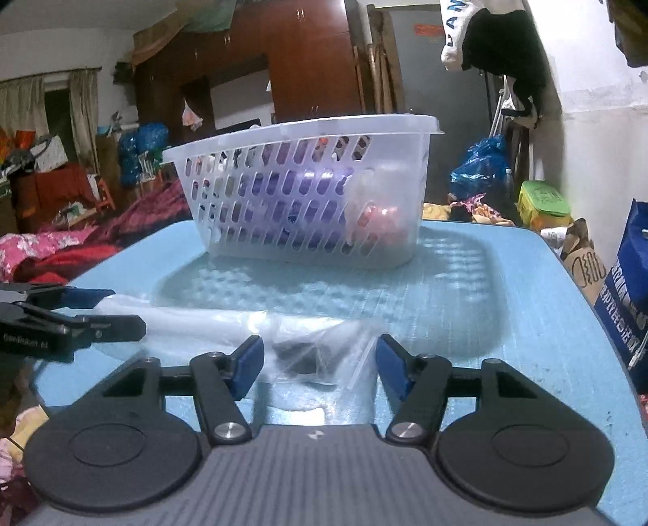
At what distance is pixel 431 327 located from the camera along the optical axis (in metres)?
0.181

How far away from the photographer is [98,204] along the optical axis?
259.7 cm

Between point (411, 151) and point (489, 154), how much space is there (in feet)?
5.058

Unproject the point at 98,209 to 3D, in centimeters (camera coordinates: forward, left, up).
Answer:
(252.1, 234.6, 65.8)

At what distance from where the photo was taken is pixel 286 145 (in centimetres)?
22.0

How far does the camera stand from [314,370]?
138 mm

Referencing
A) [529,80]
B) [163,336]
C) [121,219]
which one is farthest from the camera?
[121,219]

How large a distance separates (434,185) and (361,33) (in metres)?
1.583

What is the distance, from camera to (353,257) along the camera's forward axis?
0.264 meters

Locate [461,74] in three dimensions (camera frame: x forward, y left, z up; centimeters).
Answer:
(194.6, -119.6, 167.2)

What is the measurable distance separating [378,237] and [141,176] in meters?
3.254

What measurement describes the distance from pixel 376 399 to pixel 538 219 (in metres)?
1.043

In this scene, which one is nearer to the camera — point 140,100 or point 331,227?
point 331,227

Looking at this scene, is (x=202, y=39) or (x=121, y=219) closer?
(x=121, y=219)

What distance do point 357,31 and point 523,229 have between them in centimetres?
264.0

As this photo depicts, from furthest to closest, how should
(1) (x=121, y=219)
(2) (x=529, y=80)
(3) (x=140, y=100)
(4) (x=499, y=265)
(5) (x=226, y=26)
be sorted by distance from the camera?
(3) (x=140, y=100)
(5) (x=226, y=26)
(1) (x=121, y=219)
(2) (x=529, y=80)
(4) (x=499, y=265)

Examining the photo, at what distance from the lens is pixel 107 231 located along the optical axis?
1.158 m

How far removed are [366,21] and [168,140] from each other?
2376 mm

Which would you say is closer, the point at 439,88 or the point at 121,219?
the point at 121,219

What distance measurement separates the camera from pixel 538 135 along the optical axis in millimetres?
1019

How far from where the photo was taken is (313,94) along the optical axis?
2.185 meters

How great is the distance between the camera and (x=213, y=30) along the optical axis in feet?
6.814

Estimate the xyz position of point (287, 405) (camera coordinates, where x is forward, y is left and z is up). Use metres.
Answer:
(0.126, 0.015, -0.060)
